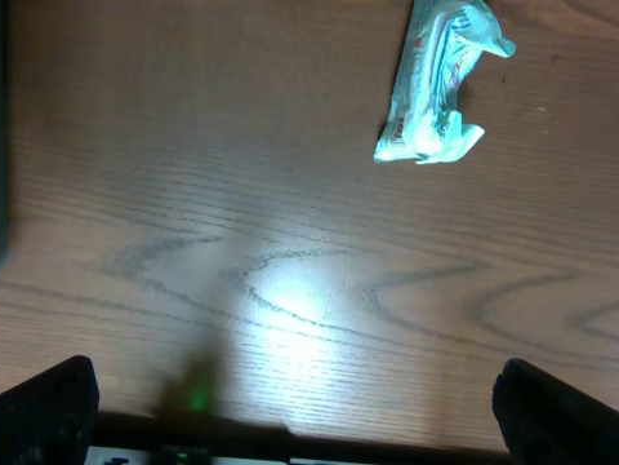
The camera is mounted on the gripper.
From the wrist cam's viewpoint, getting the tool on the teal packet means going up.
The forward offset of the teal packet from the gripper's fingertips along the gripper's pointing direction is 20.3 centimetres.
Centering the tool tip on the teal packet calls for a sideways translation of 9.5 centimetres right.
